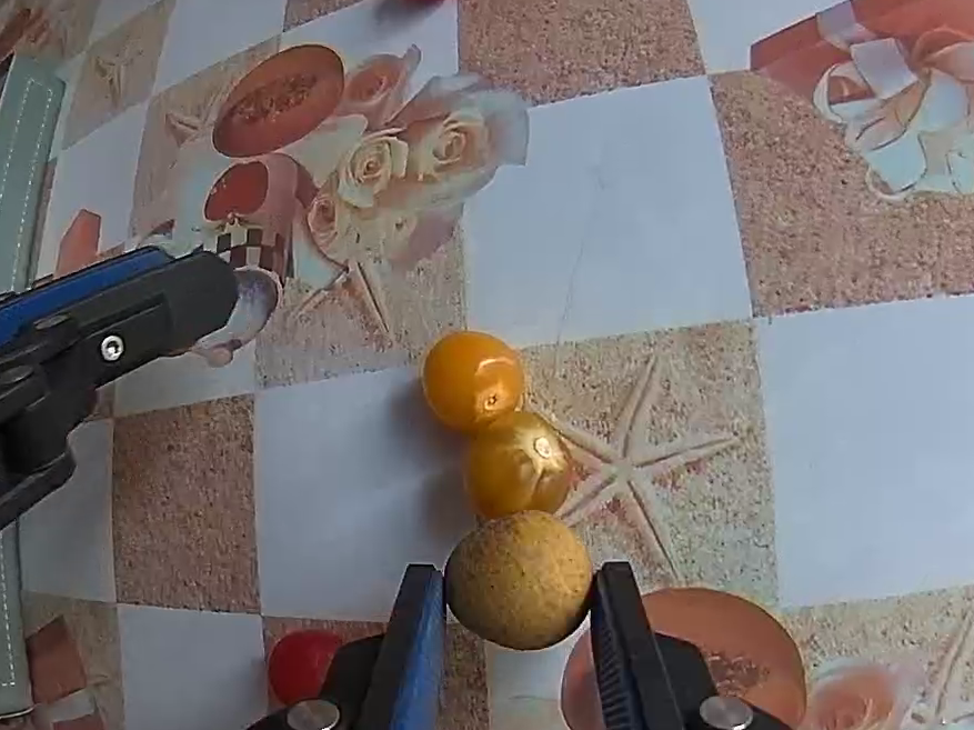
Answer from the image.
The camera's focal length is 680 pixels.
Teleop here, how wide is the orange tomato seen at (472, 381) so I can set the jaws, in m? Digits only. 0.021
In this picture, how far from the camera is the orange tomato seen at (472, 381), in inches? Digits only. 5.6
